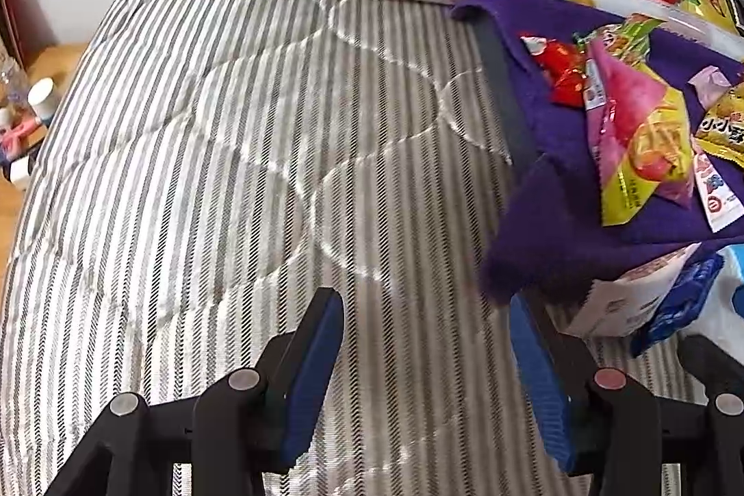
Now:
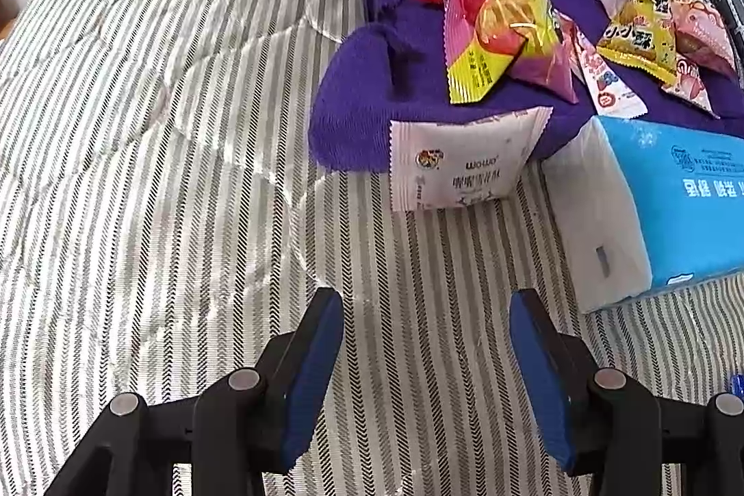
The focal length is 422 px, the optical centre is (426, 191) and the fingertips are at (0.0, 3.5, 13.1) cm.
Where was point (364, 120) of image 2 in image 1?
[550, 266]
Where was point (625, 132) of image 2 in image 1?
out of view
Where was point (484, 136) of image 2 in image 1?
[658, 282]
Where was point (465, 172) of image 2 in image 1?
[638, 311]
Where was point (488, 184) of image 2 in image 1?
[648, 315]
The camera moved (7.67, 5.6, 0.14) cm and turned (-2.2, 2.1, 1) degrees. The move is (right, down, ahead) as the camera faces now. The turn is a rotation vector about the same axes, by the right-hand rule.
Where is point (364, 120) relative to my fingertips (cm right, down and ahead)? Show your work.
Match in image 1: (550, 266)
Lens distortion: small
Without the rotation = (550, 266) rotated by (2.2, -2.1, -1) degrees = (534, 247)
Parallax in x = 534 − 364 = 170 px
Pixels from centre = 534 − 426 = 108 px
Depth = (focal length × move right − pixels from centre × move ahead) ÷ parallax = (422 × 7.67 − 108 × 0.14) ÷ 170 = (3236.74 − 15.12) ÷ 170 = 3221.62 ÷ 170 = 19.0 cm
Right of the camera = (x − centre x) × depth ÷ focal length = (364 − 426) × 19.0 ÷ 422 = -2.8 cm
Down from the camera = (y − centre y) × depth ÷ focal length = (120 − 191) × 19.0 ÷ 422 = -3.2 cm
Offset = (right, down, depth) − fingertips = (-2.8, -3.2, 19.0) − (0.0, 3.5, 13.1) = (-2.8, -6.7, 5.9) cm
Would closing now pinch that exact spot? no
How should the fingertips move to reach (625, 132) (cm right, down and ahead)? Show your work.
Match in image 1: out of view, so can't triangulate
Depth by eye ≈ 18.3 cm
Right of the camera ≈ 9.5 cm
Down from the camera ≈ -2.8 cm
Offset = (right, down, depth) − fingertips = (9.5, -2.8, 18.3) − (0.0, 3.5, 13.1) = (9.5, -6.3, 5.2) cm
Would closing now pinch that exact spot? no
